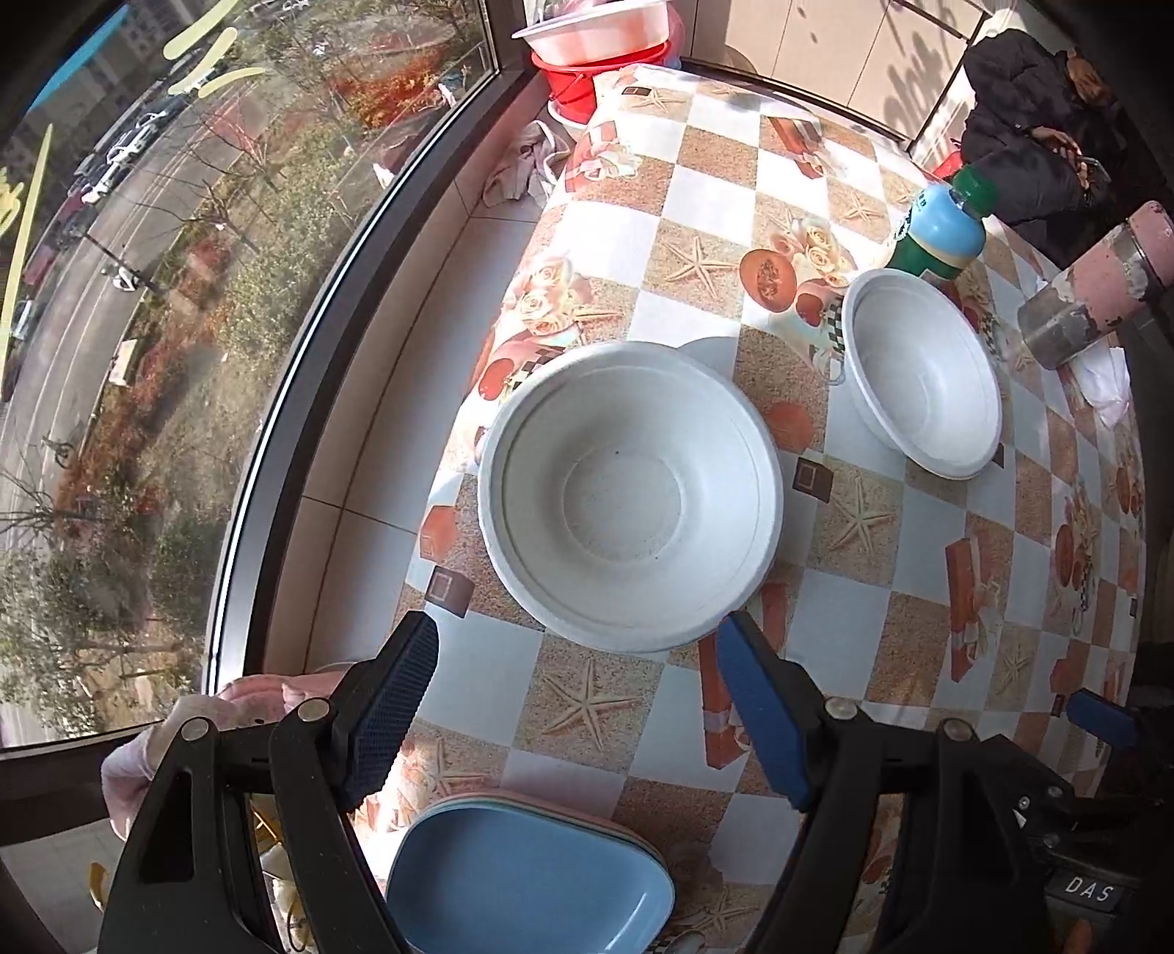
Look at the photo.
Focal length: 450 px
> Is the white bowl at [629, 485] small enough across to fit a 25 cm opening? (Y/N)
Y
> Who is nearer to the camera, the white cloth at [523, 170] or the white bowl at [629, 485]? Answer in a sentence.
Between the white cloth at [523, 170] and the white bowl at [629, 485], the lens is nearest to the white bowl.
